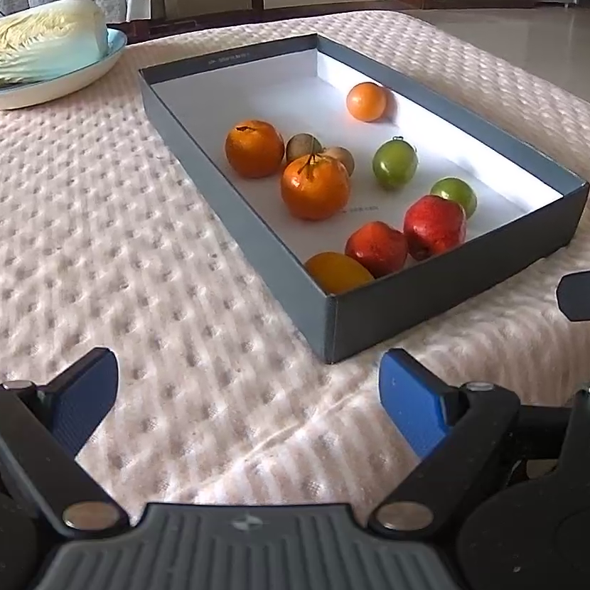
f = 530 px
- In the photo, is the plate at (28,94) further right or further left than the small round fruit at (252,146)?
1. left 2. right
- 1
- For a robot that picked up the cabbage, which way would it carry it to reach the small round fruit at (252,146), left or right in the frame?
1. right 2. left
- 1
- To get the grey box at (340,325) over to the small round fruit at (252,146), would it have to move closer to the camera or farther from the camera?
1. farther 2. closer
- 1
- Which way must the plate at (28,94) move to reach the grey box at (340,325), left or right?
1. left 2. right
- 2
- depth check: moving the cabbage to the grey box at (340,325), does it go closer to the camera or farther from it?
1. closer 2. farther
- 1
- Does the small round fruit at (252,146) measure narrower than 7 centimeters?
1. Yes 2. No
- 1
